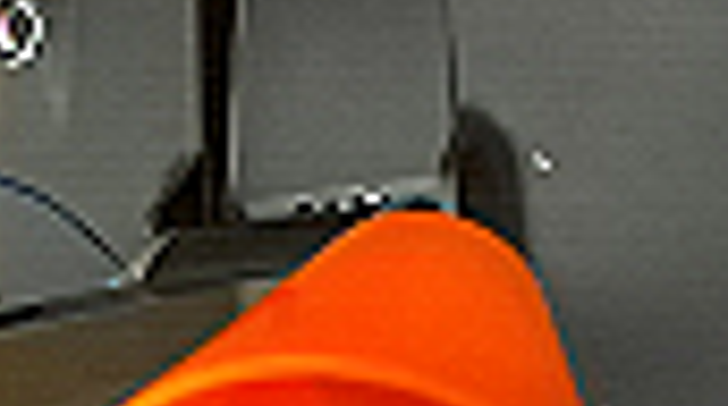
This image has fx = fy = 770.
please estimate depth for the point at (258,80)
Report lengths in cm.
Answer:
Maybe 57 centimeters.
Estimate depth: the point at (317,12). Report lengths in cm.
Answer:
55 centimeters.
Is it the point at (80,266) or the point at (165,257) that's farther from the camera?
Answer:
It would be the point at (80,266).
